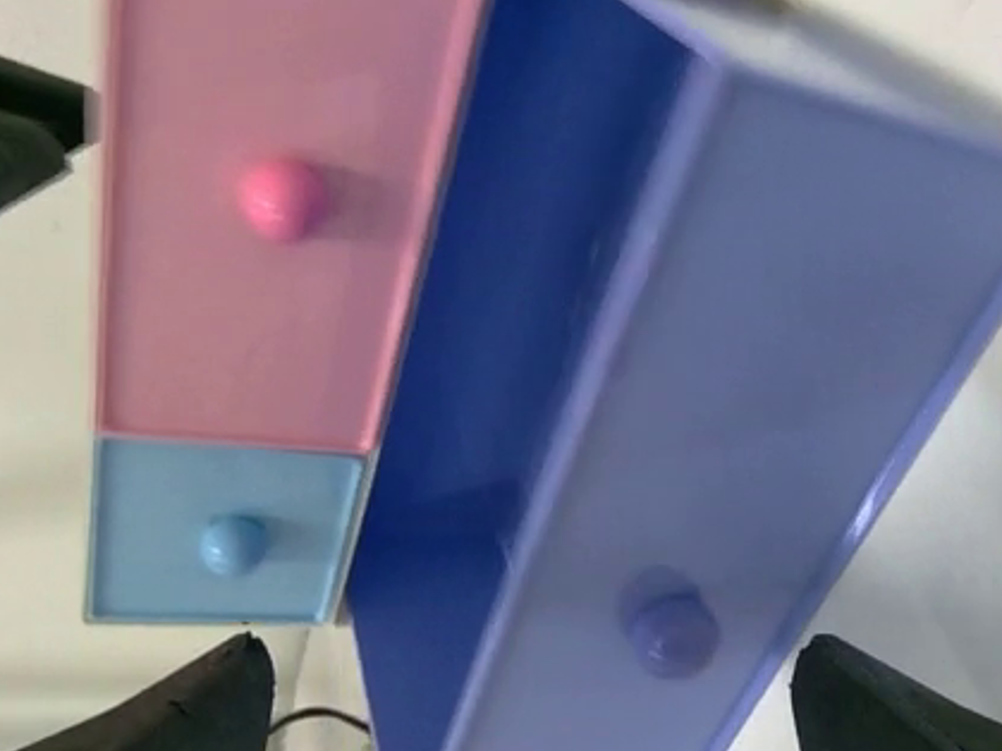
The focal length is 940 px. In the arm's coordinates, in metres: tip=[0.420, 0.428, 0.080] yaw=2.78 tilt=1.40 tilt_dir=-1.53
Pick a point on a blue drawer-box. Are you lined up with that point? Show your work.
Blue drawer-box: at (737, 242)
Going straight down, the gripper lands at: (941, 675)
Gap right in the picture: about 0.028 m (measured in the arm's xy plane; from this camera angle, the point appears left of the landing spot)
Gap up in the picture: about 0.065 m
Picture right, in the arm's axes = (cos(yaw), sin(yaw)) = (cos(2.78), sin(2.78)) = (-0.935, 0.354)
Picture up, in the arm's axes = (-sin(yaw), cos(yaw)) = (-0.354, -0.935)
Move = gap right * picture right + gap up * picture up = 0.028 * (-0.935, 0.354) + 0.065 * (-0.354, -0.935) = (-0.049, -0.051) m
Goal = tip + move = (0.420, 0.428) + (-0.049, -0.051) = (0.371, 0.377) m
Length of the move = sqrt((-0.049)^2 + (-0.051)^2) = 0.071 m
Lined up (within 0.02 m)? 0.071 >= 0.02, so no
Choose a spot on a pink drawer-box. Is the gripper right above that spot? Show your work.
Pink drawer-box: at (285, 70)
Going straight down, the gripper lands at: (941, 675)
Gap right in the picture: about -0.058 m
Gap up in the picture: about 0.146 m
Picture right, in the arm's axes = (cos(yaw), sin(yaw)) = (cos(2.78), sin(2.78)) = (-0.935, 0.354)
Picture up, in the arm's axes = (-sin(yaw), cos(yaw)) = (-0.354, -0.935)
Move = gap right * picture right + gap up * picture up = -0.058 * (-0.935, 0.354) + 0.146 * (-0.354, -0.935) = (0.003, -0.157) m
Goal = tip + move = (0.420, 0.428) + (0.003, -0.157) = (0.423, 0.271) m
Length of the move = sqrt(0.003^2 + (-0.157)^2) = 0.157 m
Lined up (within 0.02 m)? 0.157 >= 0.02, so no
